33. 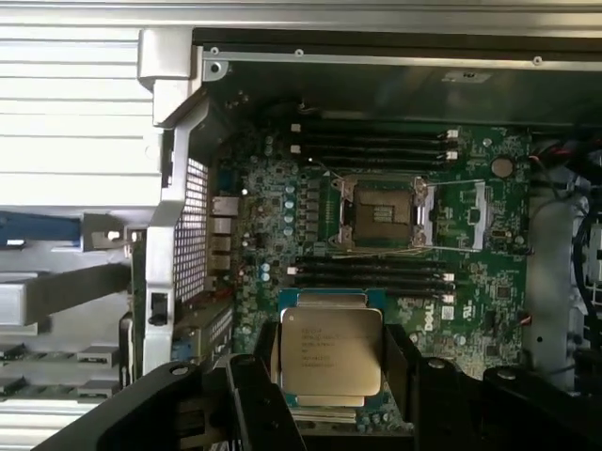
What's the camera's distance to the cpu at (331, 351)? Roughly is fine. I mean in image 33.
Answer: roughly 0.14 m
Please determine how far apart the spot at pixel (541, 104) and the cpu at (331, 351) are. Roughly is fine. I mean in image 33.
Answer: roughly 0.28 m
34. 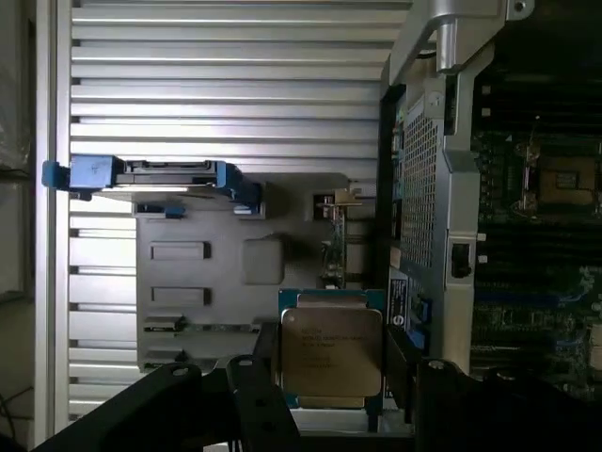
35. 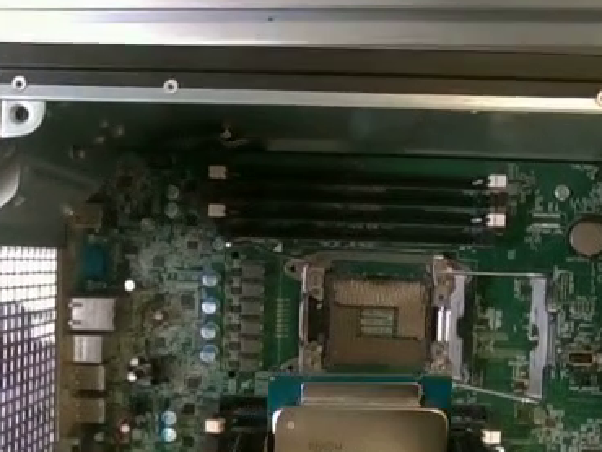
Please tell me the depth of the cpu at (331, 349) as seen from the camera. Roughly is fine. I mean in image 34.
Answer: roughly 0.14 m
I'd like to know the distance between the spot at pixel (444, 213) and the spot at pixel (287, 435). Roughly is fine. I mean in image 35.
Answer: roughly 0.24 m
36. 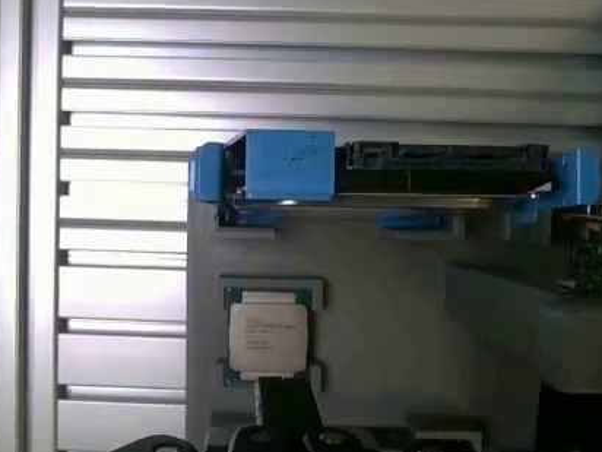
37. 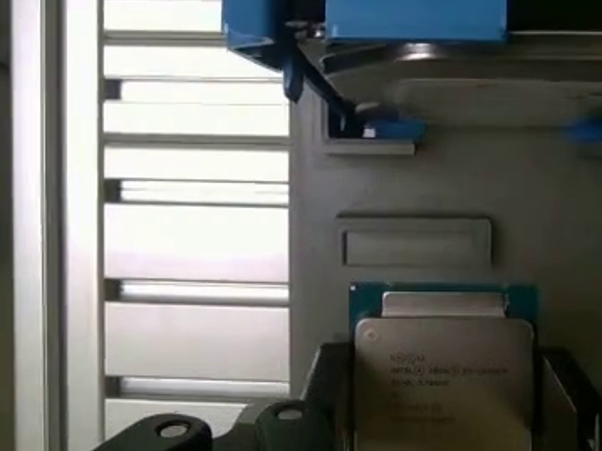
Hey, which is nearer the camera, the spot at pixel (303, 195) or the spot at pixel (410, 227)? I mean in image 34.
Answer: the spot at pixel (410, 227)
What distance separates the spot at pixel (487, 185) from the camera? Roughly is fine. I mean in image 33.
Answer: roughly 0.36 m
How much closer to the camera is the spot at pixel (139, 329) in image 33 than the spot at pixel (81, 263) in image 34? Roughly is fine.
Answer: 0.07 m
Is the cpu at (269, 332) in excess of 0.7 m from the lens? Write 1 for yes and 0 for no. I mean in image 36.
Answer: 0
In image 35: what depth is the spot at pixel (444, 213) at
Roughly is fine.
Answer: roughly 0.35 m
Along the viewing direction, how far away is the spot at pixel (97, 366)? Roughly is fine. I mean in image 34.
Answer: roughly 0.40 m
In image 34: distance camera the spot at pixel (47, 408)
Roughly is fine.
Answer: roughly 0.39 m
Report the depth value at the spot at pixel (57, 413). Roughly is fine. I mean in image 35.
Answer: roughly 0.32 m
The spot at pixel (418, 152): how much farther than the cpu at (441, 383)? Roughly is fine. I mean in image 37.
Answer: roughly 0.10 m
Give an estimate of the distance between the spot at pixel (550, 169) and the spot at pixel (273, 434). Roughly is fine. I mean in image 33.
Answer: roughly 0.41 m
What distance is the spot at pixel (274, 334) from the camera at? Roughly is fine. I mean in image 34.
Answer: roughly 0.14 m
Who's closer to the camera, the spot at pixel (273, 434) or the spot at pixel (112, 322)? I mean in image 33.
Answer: the spot at pixel (273, 434)
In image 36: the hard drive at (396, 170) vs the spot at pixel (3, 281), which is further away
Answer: the spot at pixel (3, 281)
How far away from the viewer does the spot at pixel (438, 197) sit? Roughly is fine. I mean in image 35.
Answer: roughly 0.35 m
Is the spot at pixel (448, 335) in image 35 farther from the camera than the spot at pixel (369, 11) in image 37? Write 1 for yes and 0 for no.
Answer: 1
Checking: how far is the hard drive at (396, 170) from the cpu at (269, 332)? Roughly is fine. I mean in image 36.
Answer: roughly 0.16 m
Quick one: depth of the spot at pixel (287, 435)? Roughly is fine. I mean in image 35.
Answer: roughly 0.14 m
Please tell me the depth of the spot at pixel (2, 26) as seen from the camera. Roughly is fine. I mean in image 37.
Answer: roughly 1.11 m
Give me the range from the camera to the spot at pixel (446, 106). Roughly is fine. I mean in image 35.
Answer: roughly 0.21 m
